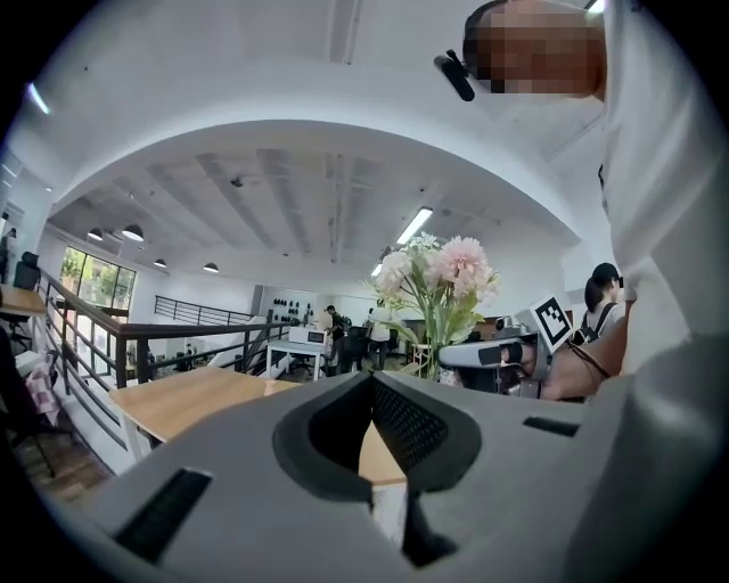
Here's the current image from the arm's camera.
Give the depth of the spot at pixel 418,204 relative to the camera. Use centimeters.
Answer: 295.9 centimeters
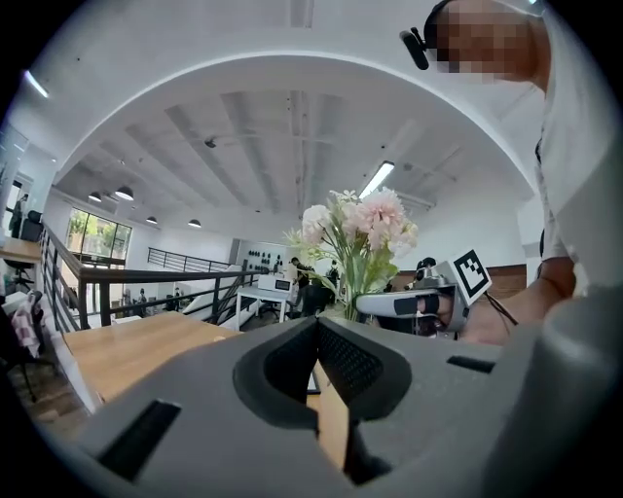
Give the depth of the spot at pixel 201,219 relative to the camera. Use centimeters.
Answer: 572.8 centimeters
